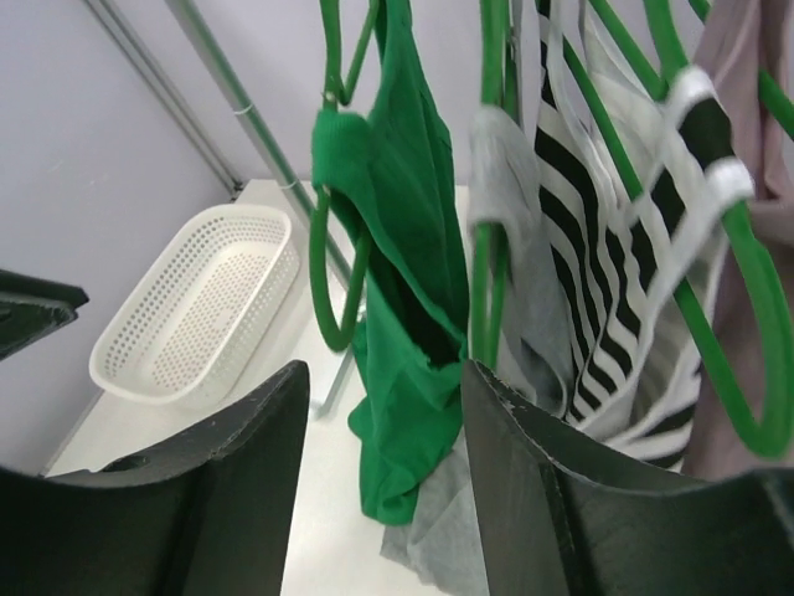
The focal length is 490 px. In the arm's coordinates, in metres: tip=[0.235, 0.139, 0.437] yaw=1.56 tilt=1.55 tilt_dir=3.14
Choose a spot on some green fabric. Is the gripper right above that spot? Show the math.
Green fabric: pixel (414, 425)
Going straight down, the gripper lands at: (519, 585)
Offset right in the image ~ -0.081 m
Offset up in the image ~ 0.145 m
Image right, in the arm's axes = (cos(yaw), sin(yaw)) = (cos(1.56), sin(1.56)) = (0.011, 1.000)
Image up, in the arm's axes = (-sin(yaw), cos(yaw)) = (-1.000, 0.011)
Move = offset right * image right + offset up * image up = -0.081 * (0.011, 1.000) + 0.145 * (-1.000, 0.011) = (-0.146, -0.079) m
Goal = tip + move = (0.235, 0.139) + (-0.146, -0.079) = (0.089, 0.060) m
Length of the move = sqrt((-0.146)**2 + (-0.079)**2) = 0.166 m
Lined up (within 0.02 m)? 0.166 >= 0.02, so no
